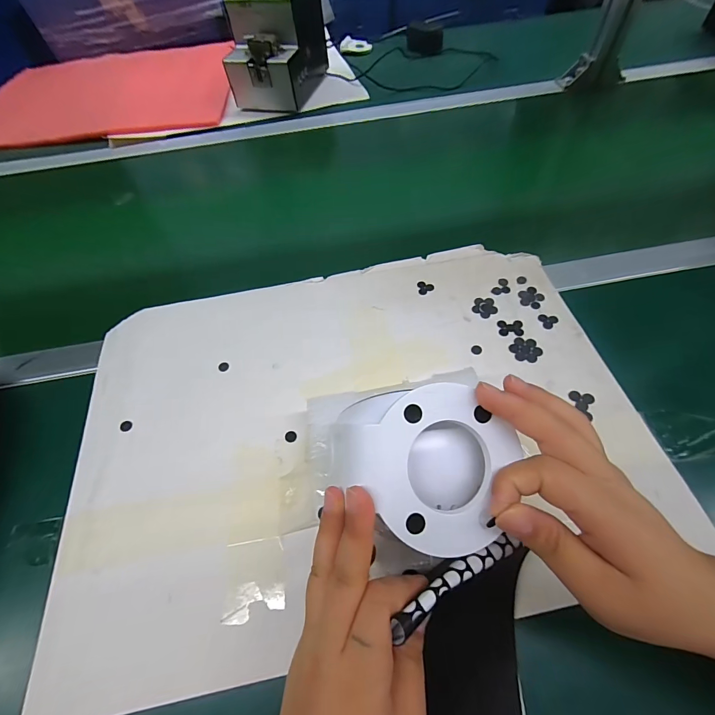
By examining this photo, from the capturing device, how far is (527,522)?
0.568 feet

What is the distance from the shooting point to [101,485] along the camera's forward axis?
30.9cm

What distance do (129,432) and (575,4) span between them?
1.542 m

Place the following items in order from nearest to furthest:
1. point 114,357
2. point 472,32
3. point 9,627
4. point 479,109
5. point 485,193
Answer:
point 9,627
point 114,357
point 472,32
point 479,109
point 485,193

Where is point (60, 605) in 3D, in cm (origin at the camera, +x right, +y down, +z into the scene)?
(-22.1, 18.5, 26.8)

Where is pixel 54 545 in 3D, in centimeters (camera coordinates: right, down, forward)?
(-24.4, 15.2, 29.0)

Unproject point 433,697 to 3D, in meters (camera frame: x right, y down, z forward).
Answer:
(0.048, 0.217, 0.229)

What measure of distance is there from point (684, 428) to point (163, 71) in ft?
3.613

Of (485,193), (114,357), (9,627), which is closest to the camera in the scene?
(9,627)

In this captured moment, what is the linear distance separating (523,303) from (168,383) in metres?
0.379

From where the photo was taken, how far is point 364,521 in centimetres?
17.3

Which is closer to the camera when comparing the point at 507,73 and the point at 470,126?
the point at 507,73

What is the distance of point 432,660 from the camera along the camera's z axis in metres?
0.239

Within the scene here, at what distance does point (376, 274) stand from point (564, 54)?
88.0 centimetres

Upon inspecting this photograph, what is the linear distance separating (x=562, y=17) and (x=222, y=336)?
3.460 feet

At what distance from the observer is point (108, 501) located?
0.993ft

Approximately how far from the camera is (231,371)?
1.206 ft

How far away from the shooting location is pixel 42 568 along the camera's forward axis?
279 mm

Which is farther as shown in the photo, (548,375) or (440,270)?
(440,270)

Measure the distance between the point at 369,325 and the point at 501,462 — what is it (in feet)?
0.726

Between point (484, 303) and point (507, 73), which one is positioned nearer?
point (484, 303)

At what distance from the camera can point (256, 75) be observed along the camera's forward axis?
62.5cm

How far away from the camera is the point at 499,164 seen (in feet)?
3.730
